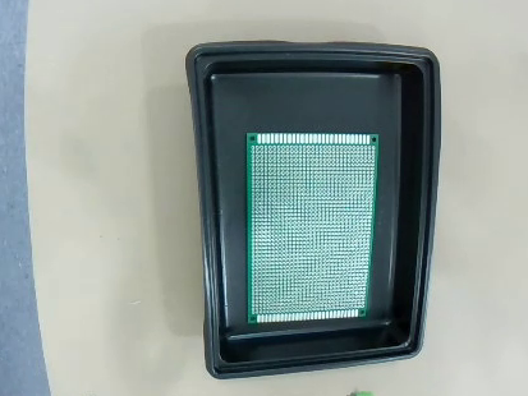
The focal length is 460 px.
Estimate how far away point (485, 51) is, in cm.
24.2
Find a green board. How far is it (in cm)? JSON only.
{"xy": [312, 182], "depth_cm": 26.5}
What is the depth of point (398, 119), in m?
0.253
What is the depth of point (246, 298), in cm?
28.7
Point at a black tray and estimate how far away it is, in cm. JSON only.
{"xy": [269, 86], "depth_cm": 24.4}
